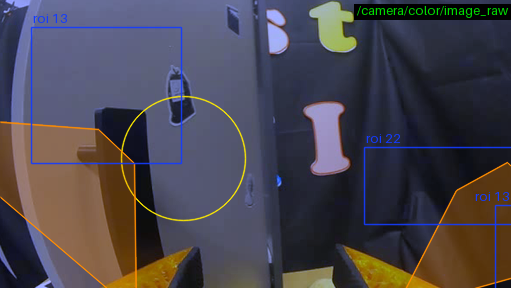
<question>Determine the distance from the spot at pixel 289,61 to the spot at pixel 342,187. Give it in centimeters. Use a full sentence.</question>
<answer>The spot at pixel 289,61 and the spot at pixel 342,187 are 58.0 cm apart.</answer>
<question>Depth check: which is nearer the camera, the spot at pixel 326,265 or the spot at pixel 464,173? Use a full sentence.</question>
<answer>Comparing the spot at pixel 326,265 with the spot at pixel 464,173, the nearer to the camera is the spot at pixel 464,173.</answer>
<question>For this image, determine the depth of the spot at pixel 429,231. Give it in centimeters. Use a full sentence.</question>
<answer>The spot at pixel 429,231 sits 83.3 cm from the camera.</answer>
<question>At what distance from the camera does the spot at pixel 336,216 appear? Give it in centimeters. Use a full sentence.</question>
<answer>The z-distance from the camera to the spot at pixel 336,216 is 99.8 cm.</answer>
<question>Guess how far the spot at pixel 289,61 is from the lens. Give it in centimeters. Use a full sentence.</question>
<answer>The depth of the spot at pixel 289,61 is 96.8 cm.</answer>
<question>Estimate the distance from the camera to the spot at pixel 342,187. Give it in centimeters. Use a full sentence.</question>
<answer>The spot at pixel 342,187 has a depth from the camera of 100.5 cm.</answer>
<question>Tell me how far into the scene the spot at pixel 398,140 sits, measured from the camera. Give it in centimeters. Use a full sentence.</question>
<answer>The spot at pixel 398,140 has a depth from the camera of 99.0 cm.</answer>
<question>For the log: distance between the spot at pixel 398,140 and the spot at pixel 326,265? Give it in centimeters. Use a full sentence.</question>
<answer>The Euclidean distance from the spot at pixel 398,140 to the spot at pixel 326,265 measures 64.4 cm.</answer>
